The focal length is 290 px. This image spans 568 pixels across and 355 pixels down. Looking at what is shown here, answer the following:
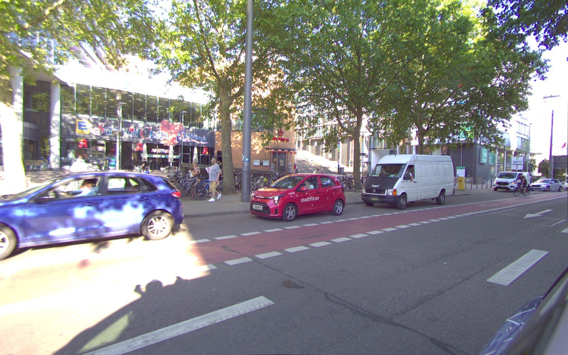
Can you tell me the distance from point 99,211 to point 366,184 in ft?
36.2

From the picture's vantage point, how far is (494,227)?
8335 mm

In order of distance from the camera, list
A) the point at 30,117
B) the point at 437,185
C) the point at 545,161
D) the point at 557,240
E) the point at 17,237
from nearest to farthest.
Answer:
the point at 17,237 < the point at 557,240 < the point at 437,185 < the point at 30,117 < the point at 545,161

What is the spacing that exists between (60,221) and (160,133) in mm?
36496

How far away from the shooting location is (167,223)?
6614mm

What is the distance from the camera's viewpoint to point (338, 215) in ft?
34.4

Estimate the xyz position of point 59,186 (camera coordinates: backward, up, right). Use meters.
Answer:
(-6.00, -0.24, -4.51)

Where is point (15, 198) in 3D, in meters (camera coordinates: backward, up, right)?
(-5.25, -0.41, -4.73)

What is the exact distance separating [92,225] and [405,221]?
27.5ft

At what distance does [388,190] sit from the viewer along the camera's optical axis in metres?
12.8

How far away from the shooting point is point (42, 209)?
17.0 feet

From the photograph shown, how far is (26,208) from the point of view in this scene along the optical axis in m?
5.06

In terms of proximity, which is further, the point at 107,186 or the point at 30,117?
the point at 30,117

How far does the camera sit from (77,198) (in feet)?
18.1

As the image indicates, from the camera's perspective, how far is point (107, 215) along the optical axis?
582 centimetres

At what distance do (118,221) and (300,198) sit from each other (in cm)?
519

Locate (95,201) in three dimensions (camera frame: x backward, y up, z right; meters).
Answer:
(-5.67, -0.52, -3.57)

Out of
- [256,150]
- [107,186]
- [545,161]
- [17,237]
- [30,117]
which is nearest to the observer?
[17,237]

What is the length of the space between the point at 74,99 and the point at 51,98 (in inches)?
88.4

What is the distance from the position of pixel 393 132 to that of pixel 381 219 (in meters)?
31.1

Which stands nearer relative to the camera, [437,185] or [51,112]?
[437,185]

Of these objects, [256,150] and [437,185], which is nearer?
[437,185]

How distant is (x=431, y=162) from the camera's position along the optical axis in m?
14.7
